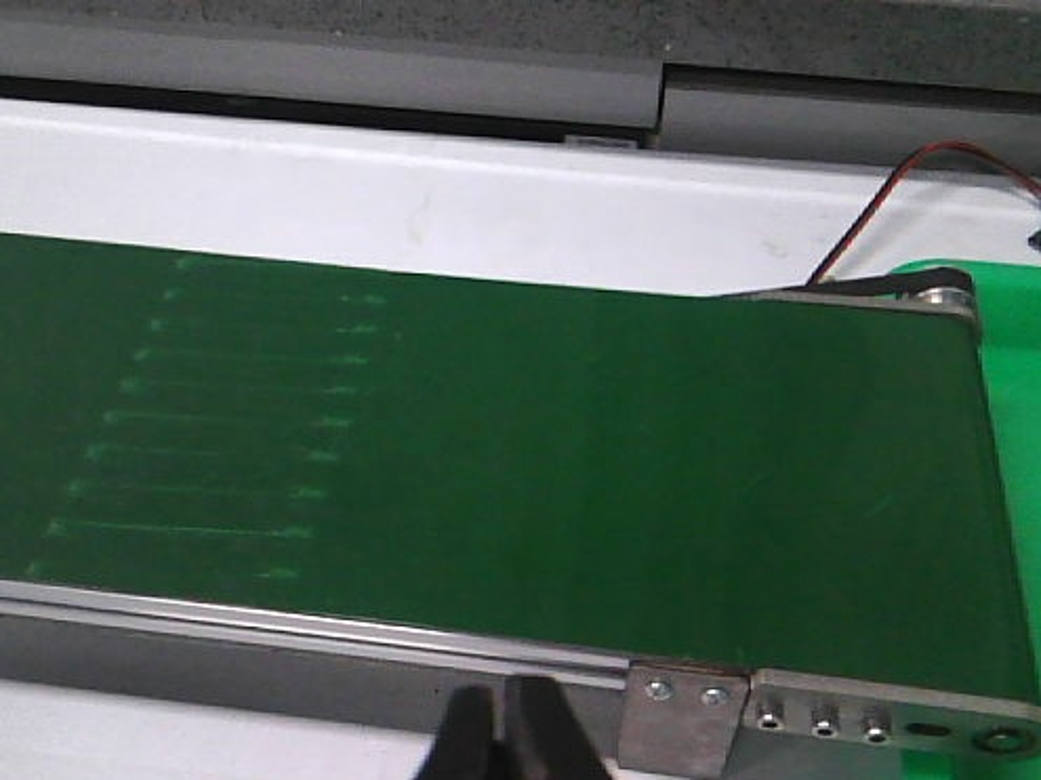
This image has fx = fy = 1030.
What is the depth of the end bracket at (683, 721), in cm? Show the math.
True size: about 3.3 cm
Edges: (622, 711), (736, 730)
Size in the image = sqrt((736 - 622)^2 + (730 - 711)^2) = 116 px
Distance from the camera = focal length * true size / size in the image = 1030 * 3.3 / 116 = 29.3 cm
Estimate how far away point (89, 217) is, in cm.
51.2
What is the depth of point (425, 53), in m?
0.53
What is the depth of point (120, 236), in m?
0.50
